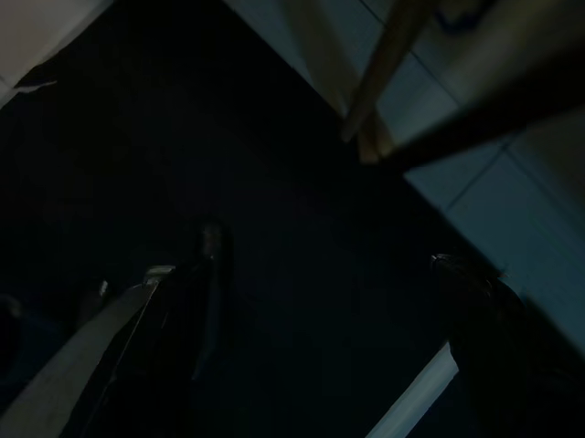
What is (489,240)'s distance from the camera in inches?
25.91

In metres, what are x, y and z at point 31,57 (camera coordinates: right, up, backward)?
(-0.465, 0.281, -0.658)

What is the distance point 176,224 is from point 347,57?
0.422 m

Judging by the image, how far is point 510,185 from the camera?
666mm

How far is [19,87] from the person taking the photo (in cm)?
64.6

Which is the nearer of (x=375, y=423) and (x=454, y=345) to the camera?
(x=454, y=345)

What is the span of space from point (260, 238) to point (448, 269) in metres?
0.569

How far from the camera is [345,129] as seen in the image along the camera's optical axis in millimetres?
644

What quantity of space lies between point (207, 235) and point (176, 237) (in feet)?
0.183

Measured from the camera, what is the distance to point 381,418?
0.666 m

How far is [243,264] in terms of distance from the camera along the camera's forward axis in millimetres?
654

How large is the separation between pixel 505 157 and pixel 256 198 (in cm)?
45.5

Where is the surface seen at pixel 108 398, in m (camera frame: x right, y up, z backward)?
(-0.031, -0.031, -0.061)

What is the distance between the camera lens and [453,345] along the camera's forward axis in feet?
0.299

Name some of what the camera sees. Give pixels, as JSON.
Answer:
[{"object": "wooden table leg", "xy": [388, 63]}, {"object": "dark mat", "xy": [229, 137]}]

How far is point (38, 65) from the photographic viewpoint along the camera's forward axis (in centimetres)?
65.0

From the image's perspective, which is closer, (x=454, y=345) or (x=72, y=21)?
(x=454, y=345)
